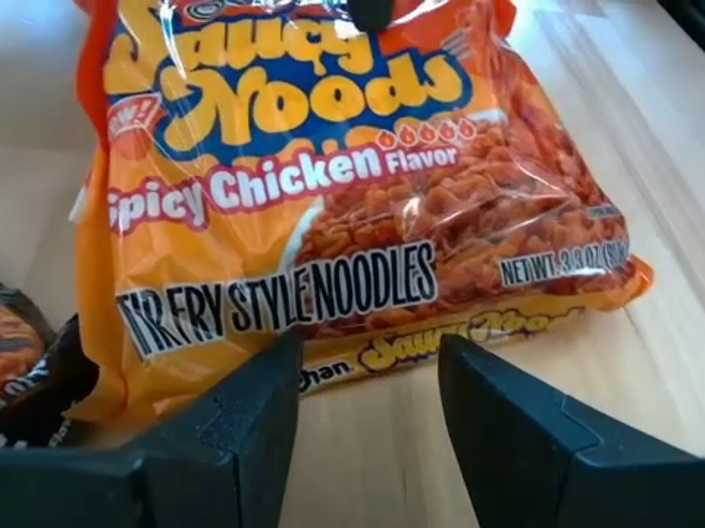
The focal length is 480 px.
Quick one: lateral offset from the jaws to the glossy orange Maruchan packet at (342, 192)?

I'd say 0.6cm to the left.

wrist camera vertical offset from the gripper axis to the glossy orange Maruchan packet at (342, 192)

About 3.6cm up.

